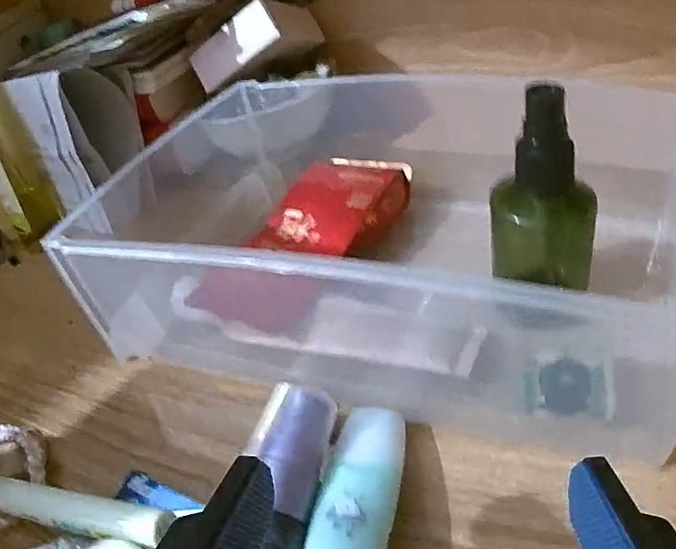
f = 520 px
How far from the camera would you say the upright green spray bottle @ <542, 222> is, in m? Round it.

It's about 0.18 metres away.

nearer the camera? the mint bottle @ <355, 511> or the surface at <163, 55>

The mint bottle @ <355, 511> is closer.

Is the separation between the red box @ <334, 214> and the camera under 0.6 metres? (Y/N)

Y

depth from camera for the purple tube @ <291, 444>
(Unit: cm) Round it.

16 centimetres from the camera.

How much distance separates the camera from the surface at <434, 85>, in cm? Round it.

It's about 26 centimetres away.

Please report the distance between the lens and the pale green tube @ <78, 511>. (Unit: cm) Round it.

Close to 16 centimetres.

